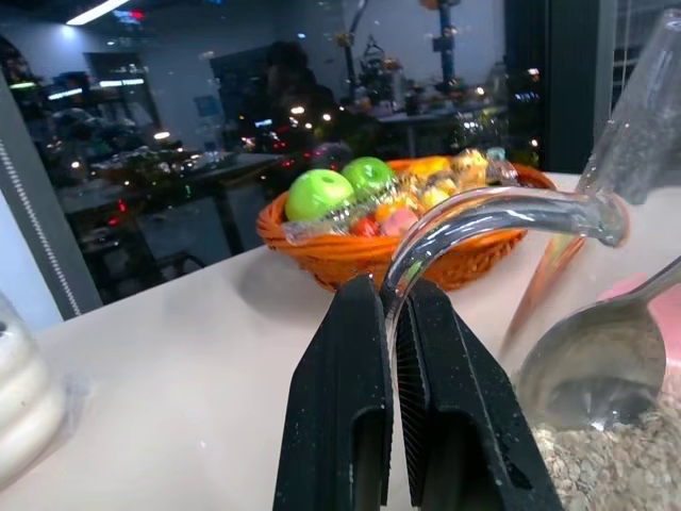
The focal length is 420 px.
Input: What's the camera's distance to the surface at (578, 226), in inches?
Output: 3.2 in.
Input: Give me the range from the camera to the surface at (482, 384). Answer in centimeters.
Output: 6.4 cm.
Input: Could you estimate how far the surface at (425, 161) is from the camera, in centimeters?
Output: 46.1 cm.
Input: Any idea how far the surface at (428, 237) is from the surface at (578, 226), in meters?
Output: 0.030 m.
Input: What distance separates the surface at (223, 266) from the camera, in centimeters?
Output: 51.2 cm.
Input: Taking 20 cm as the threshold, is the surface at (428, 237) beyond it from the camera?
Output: No.
